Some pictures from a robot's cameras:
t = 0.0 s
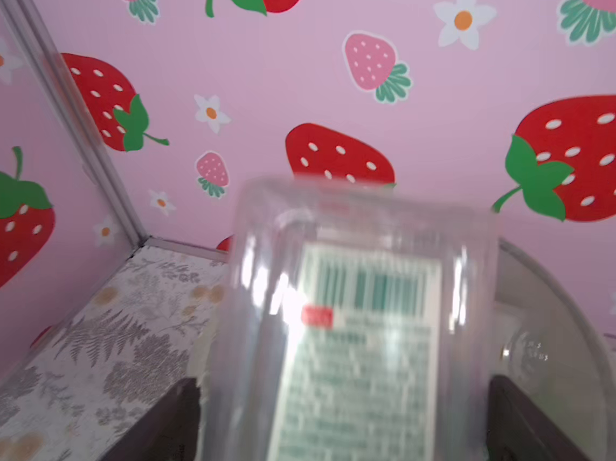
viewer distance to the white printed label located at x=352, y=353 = 8.5 cm
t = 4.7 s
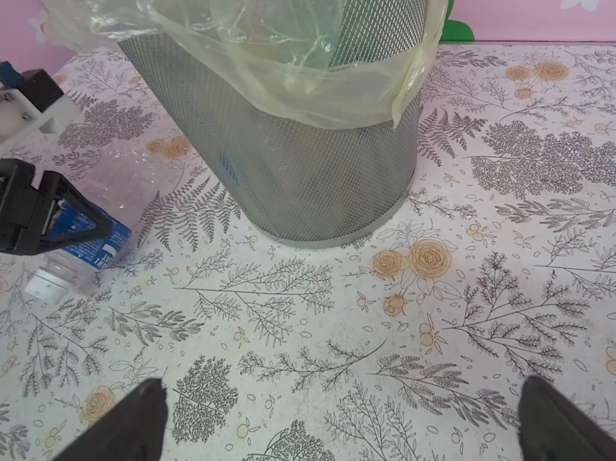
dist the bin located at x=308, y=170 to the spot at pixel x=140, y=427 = 19.7 cm
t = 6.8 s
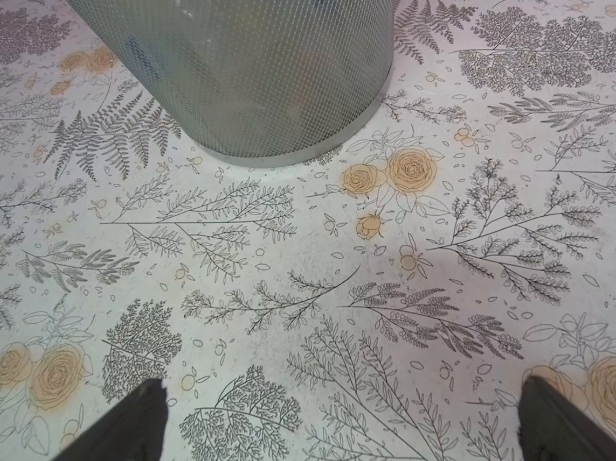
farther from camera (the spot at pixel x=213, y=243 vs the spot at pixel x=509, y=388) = the spot at pixel x=213, y=243
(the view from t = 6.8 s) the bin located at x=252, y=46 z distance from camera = 19.0 cm
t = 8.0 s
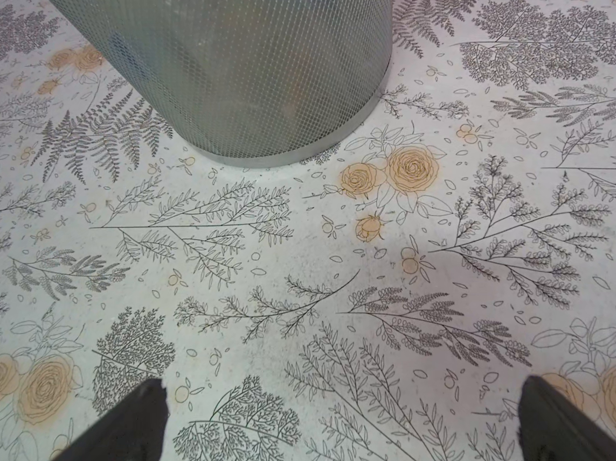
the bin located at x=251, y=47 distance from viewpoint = 18.2 cm
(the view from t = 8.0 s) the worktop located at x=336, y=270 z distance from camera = 25.2 cm
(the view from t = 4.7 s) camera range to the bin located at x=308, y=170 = 26.5 cm
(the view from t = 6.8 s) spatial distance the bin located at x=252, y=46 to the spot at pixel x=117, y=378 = 22.4 cm
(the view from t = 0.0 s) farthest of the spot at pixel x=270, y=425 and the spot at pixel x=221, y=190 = the spot at pixel x=221, y=190
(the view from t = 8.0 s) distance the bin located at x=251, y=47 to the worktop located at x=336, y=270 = 14.2 cm
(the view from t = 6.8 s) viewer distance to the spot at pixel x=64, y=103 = 39.9 cm
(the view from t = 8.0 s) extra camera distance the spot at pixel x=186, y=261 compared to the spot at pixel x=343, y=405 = 6.0 cm
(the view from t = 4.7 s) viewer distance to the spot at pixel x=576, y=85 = 40.4 cm
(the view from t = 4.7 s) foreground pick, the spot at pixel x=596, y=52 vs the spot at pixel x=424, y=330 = the spot at pixel x=424, y=330
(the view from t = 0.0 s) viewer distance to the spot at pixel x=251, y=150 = 59.6 cm
